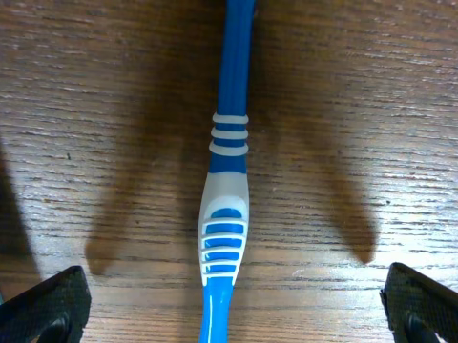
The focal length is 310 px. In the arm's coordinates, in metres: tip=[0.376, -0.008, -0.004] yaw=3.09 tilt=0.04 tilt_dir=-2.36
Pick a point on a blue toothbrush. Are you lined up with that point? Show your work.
Blue toothbrush: at (224, 205)
Where the gripper would land: (236, 281)
Error right in the picture ≈ -0.004 m
Error up in the picture ≈ 0.033 m
Picture right, in the arm's axes = (cos(yaw), sin(yaw)) = (cos(3.09), sin(3.09)) = (-0.999, 0.052)
Picture up, in the arm's axes = (-sin(yaw), cos(yaw)) = (-0.052, -0.999)
Move = error right × picture right + error up × picture up = -0.004 × (-0.999, 0.052) + 0.033 × (-0.052, -0.999) = (0.002, -0.033) m
New position = tip + move = (0.376, -0.008) + (0.002, -0.033) = (0.378, -0.041) m
Length of the move = √(0.002² + (-0.033)²) = 0.033 m
Lined up (within 0.02 m)? 0.033 ≥ 0.02, so no
